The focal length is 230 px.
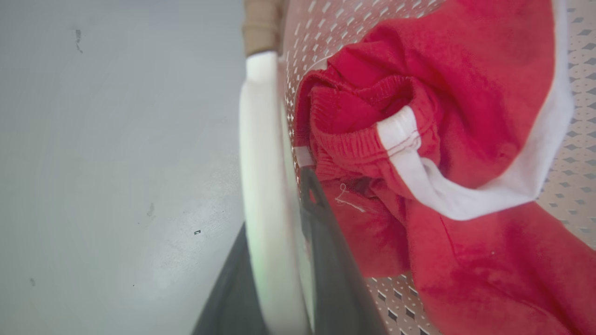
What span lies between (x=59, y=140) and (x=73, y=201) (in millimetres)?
104

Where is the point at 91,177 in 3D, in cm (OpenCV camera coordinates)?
(-28.1, 2.3, 30.3)

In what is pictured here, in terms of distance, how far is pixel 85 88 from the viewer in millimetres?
326

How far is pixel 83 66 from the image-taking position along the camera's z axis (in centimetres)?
32.4

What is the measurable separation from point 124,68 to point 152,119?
0.303ft

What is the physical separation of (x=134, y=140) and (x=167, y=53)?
5.39 inches

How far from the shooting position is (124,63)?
0.329 m

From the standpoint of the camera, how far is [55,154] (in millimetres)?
327

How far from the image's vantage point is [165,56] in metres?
0.333

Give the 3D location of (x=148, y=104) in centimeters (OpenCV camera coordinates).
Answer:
(-21.8, -8.1, 33.1)

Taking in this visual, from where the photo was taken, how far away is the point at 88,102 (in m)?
0.327

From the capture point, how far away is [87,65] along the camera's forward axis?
32.4 cm

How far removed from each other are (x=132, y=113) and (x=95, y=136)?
6.5cm

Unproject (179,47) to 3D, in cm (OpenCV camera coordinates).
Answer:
(-17.6, -16.7, 33.4)

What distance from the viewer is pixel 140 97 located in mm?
331

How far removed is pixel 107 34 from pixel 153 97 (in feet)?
0.388

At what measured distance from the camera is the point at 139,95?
33.1cm
